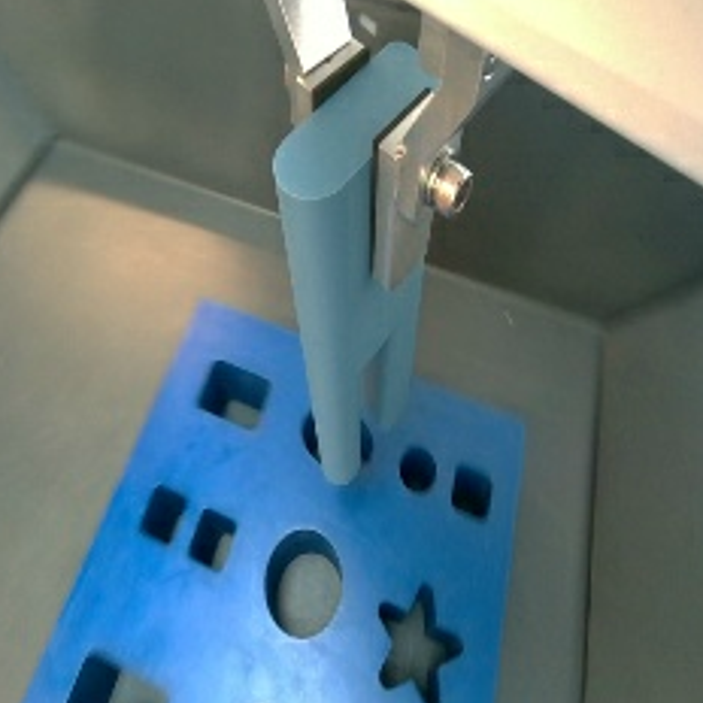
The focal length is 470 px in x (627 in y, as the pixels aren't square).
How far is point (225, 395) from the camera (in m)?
0.349
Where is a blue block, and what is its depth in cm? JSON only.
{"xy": [219, 453], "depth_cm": 29.4}
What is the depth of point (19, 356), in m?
0.381
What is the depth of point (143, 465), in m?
0.292
